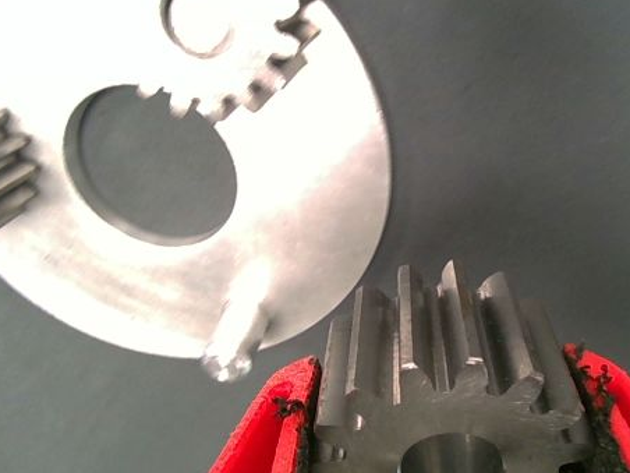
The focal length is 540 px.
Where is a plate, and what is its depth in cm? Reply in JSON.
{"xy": [318, 204], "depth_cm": 15.9}
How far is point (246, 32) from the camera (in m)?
0.135
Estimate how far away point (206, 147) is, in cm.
15.7
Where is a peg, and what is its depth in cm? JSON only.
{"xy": [236, 343], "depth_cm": 15.8}
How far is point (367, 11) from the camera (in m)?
0.141
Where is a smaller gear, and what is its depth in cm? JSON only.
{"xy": [448, 448], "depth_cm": 8.6}
